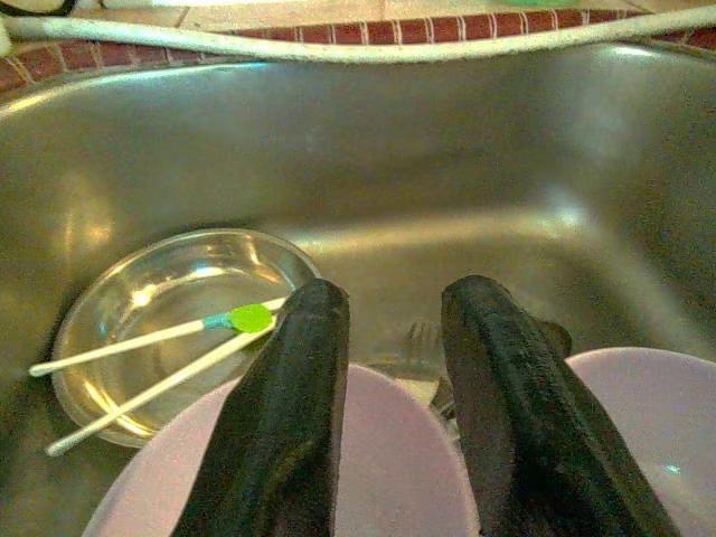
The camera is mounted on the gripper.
The camera depth at the shallow steel dish at (169, 314) is 28.9 centimetres.
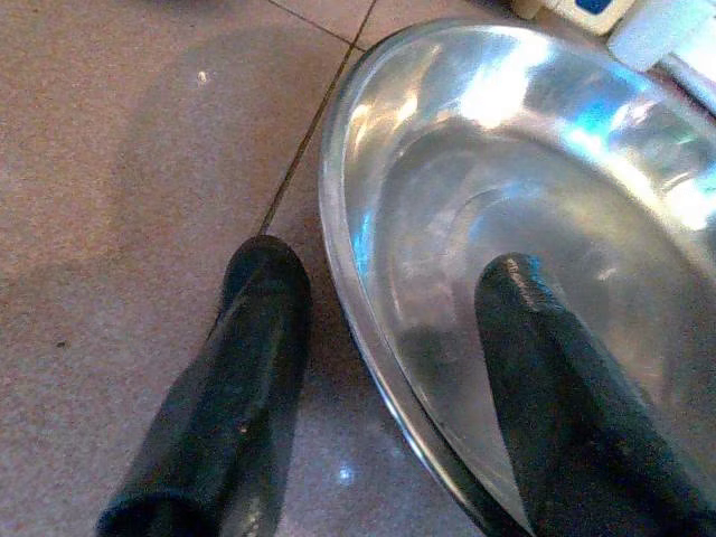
The camera depth at the bowl at (536, 179) is 16.6 centimetres.
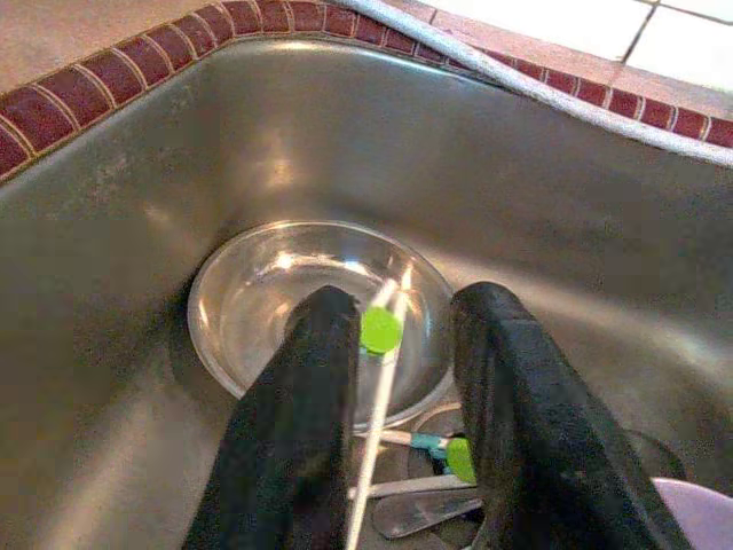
The camera depth at the spot at (69, 45) is 16.6 centimetres.
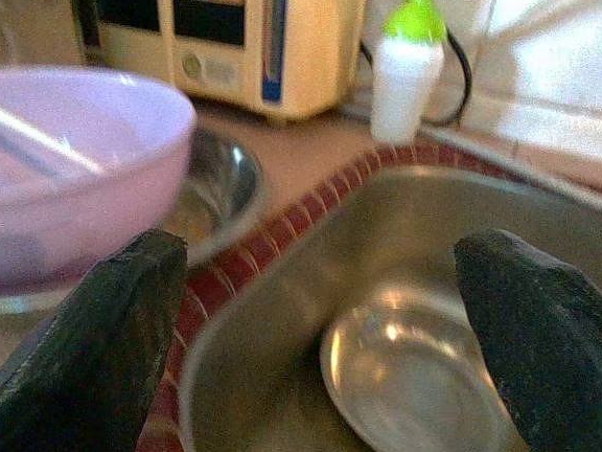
The camera depth at the metal bowl at (414, 389) is 31.2 centimetres.
